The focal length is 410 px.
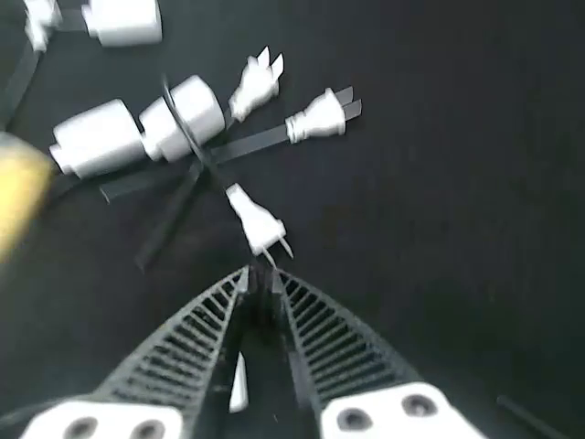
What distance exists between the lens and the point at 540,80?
11.55 inches

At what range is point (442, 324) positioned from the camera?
0.779 feet

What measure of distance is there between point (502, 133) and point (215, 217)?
7.85 inches

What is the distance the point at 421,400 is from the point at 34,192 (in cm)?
13.4

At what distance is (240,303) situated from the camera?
116 millimetres

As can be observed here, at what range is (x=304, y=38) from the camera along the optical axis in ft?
1.044

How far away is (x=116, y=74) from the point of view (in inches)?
12.32

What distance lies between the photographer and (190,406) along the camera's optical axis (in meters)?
0.079

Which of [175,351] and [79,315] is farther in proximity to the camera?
[79,315]

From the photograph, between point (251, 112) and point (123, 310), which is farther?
point (251, 112)

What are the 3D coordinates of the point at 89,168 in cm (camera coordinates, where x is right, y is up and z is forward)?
(-13.2, 3.0, 27.8)

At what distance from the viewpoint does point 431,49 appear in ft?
1.012

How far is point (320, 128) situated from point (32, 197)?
0.189 metres

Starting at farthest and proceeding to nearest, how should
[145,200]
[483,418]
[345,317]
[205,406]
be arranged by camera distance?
1. [145,200]
2. [483,418]
3. [345,317]
4. [205,406]

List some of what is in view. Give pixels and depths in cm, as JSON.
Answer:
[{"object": "small white two-prong plug", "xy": [255, 219], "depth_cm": 25.8}]

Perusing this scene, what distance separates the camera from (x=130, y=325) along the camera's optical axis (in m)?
0.244

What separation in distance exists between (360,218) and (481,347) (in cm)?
9.9

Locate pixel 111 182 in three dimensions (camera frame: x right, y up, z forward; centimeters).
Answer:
(-11.7, 2.1, 27.9)
